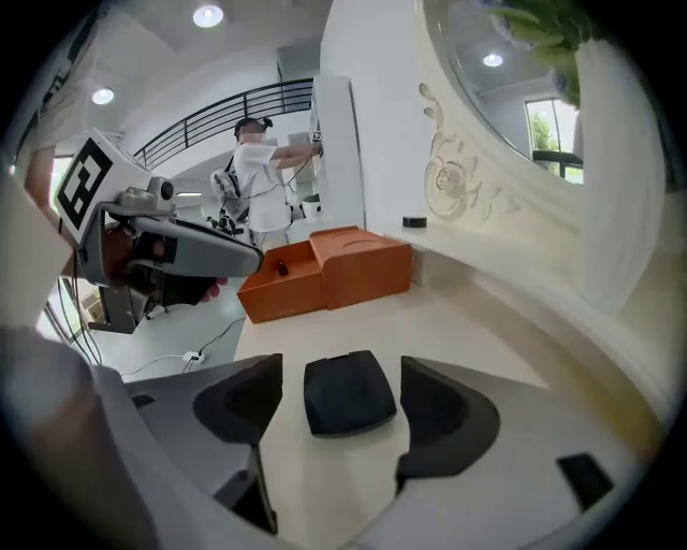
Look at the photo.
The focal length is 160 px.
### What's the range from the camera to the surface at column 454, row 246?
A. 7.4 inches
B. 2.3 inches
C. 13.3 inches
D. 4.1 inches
A.

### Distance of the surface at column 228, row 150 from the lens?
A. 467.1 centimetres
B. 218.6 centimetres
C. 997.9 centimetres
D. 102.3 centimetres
B.

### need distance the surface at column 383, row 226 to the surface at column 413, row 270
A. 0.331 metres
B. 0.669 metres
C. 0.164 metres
B.

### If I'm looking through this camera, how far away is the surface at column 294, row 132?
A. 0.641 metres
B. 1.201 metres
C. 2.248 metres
C.

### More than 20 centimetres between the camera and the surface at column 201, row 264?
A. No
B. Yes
A.

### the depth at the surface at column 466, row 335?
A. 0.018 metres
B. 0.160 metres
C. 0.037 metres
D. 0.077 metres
B.

